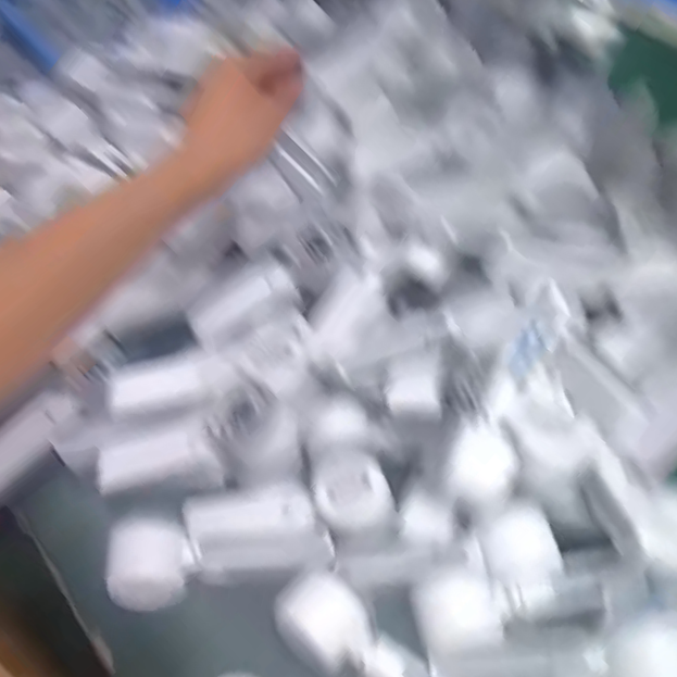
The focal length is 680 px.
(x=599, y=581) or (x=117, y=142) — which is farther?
(x=117, y=142)

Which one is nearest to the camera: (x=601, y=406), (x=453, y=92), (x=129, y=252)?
(x=129, y=252)

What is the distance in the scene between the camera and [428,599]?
47.8 centimetres

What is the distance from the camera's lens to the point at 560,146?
640 millimetres

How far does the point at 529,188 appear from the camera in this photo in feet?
2.006

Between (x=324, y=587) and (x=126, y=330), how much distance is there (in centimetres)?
29.4

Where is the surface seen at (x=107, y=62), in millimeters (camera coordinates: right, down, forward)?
(-259, -308, 766)

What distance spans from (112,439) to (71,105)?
1.374 feet

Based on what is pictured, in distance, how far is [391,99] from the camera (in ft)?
2.151

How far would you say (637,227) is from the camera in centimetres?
65.8

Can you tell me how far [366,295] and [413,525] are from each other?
20.5cm

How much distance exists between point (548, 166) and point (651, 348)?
17.9cm

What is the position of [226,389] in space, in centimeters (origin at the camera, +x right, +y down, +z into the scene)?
(-8.7, 3.9, 52.1)

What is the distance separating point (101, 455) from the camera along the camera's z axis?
0.539m

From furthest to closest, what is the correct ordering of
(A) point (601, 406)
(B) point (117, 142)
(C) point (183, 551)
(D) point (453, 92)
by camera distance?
(B) point (117, 142) → (D) point (453, 92) → (A) point (601, 406) → (C) point (183, 551)

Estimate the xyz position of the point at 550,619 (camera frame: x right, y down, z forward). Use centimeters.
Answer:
(14.6, 19.5, 47.2)

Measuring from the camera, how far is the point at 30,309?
0.412 metres

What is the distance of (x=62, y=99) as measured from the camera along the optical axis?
0.765 m

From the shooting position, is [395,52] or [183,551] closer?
[183,551]

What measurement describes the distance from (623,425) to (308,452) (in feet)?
0.848

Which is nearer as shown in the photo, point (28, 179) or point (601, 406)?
point (601, 406)

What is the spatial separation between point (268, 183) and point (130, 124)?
22.7 cm

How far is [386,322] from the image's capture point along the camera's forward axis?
59.2cm
